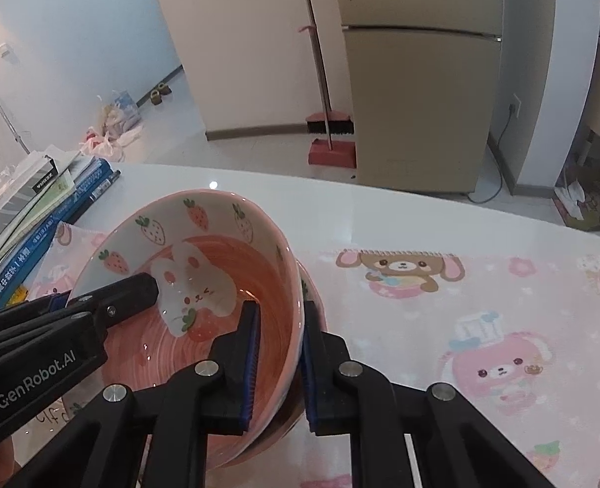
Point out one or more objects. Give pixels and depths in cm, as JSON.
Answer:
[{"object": "bowl", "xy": [199, 254], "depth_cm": 13.5}]

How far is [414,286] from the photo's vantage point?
20.4 cm

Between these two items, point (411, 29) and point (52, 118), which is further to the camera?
point (52, 118)

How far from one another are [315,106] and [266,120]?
0.307 m

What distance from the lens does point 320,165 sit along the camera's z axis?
1.427 m

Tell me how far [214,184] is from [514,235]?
0.297 meters

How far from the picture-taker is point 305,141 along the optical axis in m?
1.578

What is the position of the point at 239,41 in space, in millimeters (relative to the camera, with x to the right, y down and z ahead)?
(-279, -979, 1215)

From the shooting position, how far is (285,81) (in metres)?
1.349

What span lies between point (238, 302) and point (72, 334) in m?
0.079

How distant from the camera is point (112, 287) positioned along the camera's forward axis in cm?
11.8

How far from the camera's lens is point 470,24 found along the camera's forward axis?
0.612 metres

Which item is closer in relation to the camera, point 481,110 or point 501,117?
point 481,110

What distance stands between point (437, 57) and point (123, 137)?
2355 mm

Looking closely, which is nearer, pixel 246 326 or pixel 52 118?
pixel 246 326

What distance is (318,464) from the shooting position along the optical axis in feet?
0.458

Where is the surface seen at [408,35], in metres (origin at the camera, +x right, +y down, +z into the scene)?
(0.333, -0.604, 0.697)

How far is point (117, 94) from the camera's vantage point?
2.167 meters
